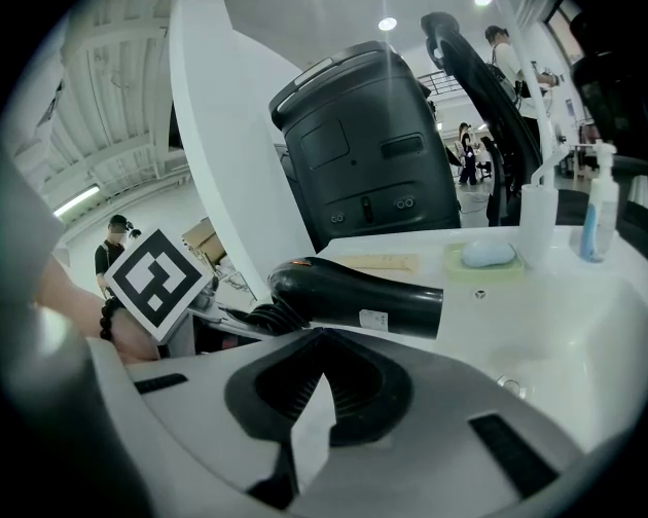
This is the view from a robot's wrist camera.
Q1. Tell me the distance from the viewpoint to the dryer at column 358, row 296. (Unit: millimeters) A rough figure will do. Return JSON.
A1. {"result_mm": 136}

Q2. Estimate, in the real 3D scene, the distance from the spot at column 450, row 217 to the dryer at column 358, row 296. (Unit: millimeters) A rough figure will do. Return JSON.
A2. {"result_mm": 485}

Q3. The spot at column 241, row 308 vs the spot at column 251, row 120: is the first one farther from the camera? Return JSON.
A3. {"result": true}

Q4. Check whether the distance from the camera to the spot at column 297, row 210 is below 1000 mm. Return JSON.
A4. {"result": true}

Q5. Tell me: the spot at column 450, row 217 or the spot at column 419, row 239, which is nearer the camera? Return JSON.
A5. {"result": "spot at column 419, row 239"}

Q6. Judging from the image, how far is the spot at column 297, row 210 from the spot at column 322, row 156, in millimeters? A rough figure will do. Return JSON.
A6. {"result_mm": 207}

